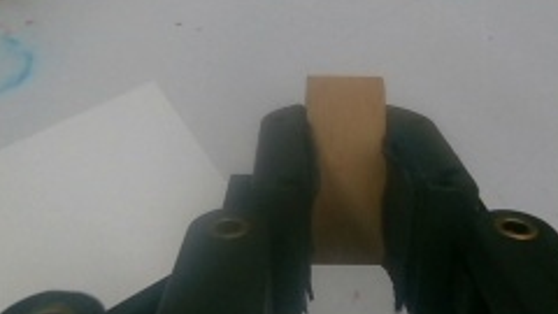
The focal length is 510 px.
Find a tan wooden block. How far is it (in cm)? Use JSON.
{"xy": [345, 122], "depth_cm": 10.4}
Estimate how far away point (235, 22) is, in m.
0.30
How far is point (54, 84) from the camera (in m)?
0.26
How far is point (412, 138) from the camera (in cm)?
9.6
